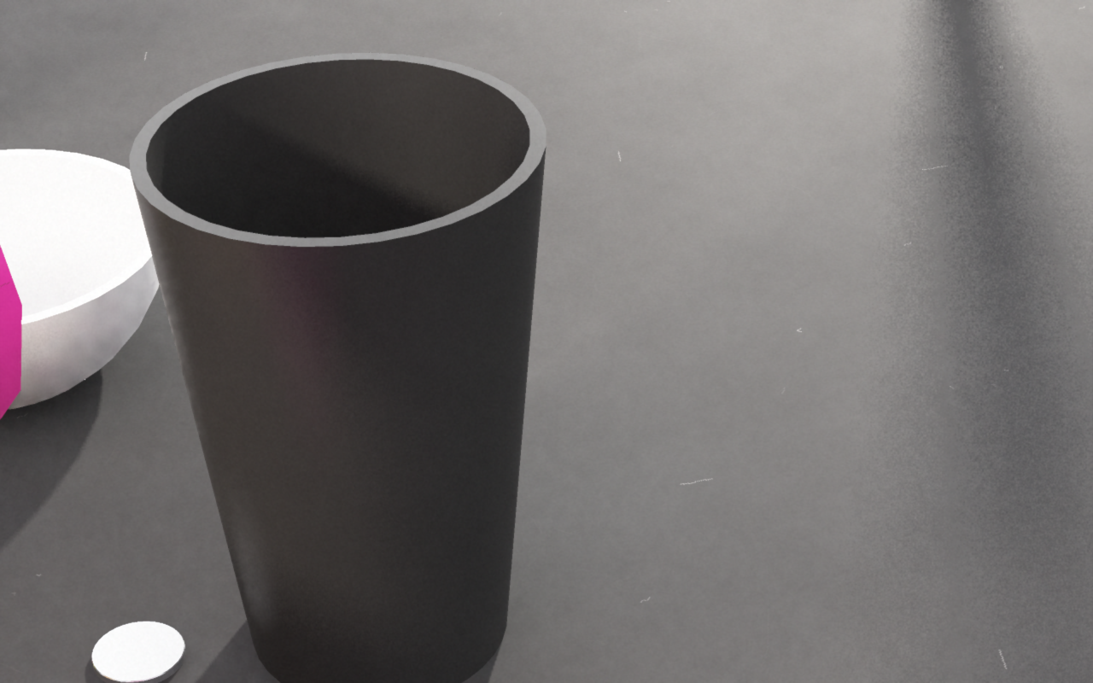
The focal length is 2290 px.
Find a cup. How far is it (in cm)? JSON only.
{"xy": [354, 347], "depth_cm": 40.1}
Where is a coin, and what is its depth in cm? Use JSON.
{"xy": [138, 653], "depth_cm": 47.1}
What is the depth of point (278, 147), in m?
0.453
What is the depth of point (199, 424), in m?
0.436
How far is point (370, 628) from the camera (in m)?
0.444
